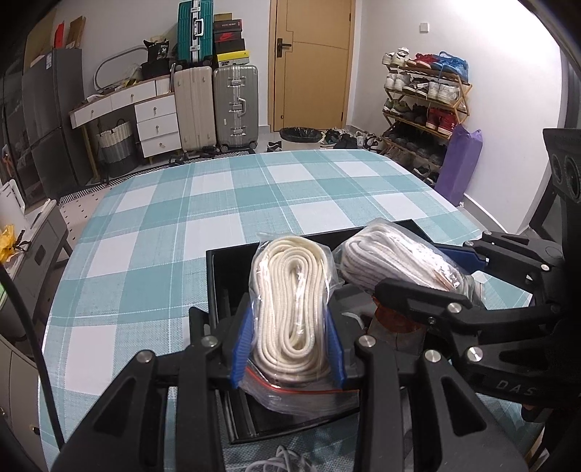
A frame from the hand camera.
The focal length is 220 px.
[INFO] the spot at pixel (399, 85) z-depth: 115.8 centimeters
[INFO] camera-to-spot at pixel (288, 377) distance: 9.5 centimeters
[INFO] further back: the spot at pixel (141, 316) or the spot at pixel (370, 115): the spot at pixel (370, 115)
